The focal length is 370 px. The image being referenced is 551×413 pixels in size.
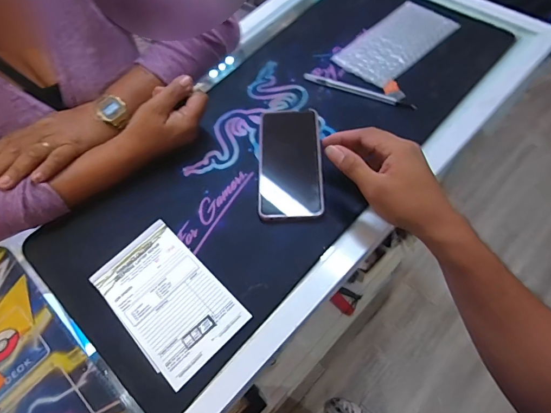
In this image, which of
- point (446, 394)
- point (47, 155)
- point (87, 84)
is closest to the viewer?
point (47, 155)

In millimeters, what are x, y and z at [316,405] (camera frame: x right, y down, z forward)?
(138, 683, 1253)

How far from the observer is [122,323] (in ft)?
1.29

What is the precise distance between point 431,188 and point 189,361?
0.30 meters

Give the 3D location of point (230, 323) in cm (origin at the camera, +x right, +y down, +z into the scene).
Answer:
(-4.8, 12.4, 38.6)

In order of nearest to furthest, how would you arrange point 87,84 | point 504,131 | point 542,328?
point 542,328, point 87,84, point 504,131

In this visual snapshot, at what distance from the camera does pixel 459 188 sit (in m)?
1.58

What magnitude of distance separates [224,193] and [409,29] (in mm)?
365

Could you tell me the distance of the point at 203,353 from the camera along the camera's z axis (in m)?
0.37

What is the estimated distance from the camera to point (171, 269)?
42.0cm

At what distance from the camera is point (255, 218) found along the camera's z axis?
0.44 meters

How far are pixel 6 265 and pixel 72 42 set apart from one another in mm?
290

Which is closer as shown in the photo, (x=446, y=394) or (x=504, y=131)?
(x=446, y=394)

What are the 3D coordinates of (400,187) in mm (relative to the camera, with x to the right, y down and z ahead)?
(119, -18, 360)

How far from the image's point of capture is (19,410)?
0.36 metres

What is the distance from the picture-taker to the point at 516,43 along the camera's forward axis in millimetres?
542

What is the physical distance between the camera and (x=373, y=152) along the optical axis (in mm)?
391

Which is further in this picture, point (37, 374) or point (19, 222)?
point (19, 222)

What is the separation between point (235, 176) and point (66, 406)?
0.31m

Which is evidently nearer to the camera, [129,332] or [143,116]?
[129,332]

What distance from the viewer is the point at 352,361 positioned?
131.7cm

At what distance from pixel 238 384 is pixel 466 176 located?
1.45m

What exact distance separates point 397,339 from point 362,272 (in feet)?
1.28
